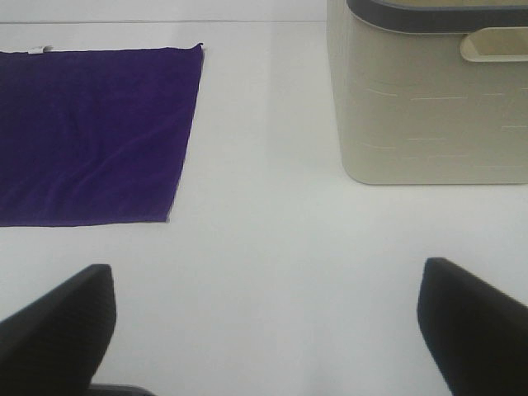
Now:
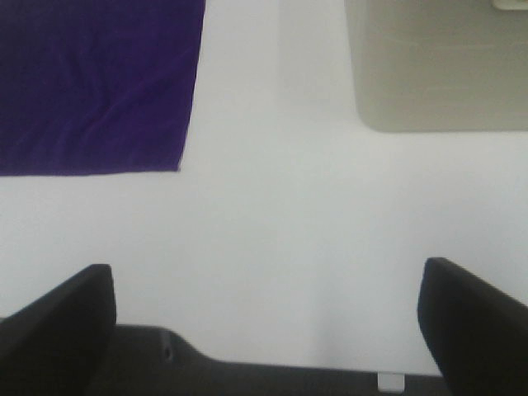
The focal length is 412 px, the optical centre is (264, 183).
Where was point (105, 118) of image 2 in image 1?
[97, 171]
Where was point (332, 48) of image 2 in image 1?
[318, 109]
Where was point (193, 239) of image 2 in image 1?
[179, 289]
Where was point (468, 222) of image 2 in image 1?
hidden
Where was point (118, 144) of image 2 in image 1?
[108, 196]
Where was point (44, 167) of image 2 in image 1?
[32, 217]
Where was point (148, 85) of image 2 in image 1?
[142, 141]
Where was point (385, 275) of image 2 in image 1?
[379, 326]
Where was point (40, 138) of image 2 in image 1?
[31, 190]
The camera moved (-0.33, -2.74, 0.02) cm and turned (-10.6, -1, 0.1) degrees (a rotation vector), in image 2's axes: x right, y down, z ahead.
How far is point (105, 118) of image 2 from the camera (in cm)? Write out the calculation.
Same point in image 1: (97, 171)
Lens distortion: small
Corrected for the turn = (97, 171) rotated by (10.6, 1, -0.1) degrees = (102, 94)
Disparity in y = 94 − 118 = -24 px
Pixels from centre = 94 − 183 = -89 px
Depth = (focal length × move down − pixels from centre × move ahead) ÷ disparity = (412 × (-2.74) − (-89) × 0.02) ÷ (-24) = (-1128.88 − (-1.78)) ÷ (-24) = -1127.1 ÷ (-24) = 47.0 cm
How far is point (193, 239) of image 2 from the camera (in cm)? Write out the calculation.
Same point in image 1: (179, 289)
Lens distortion: small
Corrected for the turn = (179, 289) rotated by (10.6, 1, -0.1) degrees = (189, 210)
Disparity in y = 210 − 239 = -29 px
Pixels from centre = 210 − 183 = 27 px
Depth = (focal length × move down − pixels from centre × move ahead) ÷ disparity = (412 × (-2.74) − 27 × 0.02) ÷ (-29) = (-1128.88 − 0.54) ÷ (-29) = -1129.42 ÷ (-29) = 38.9 cm
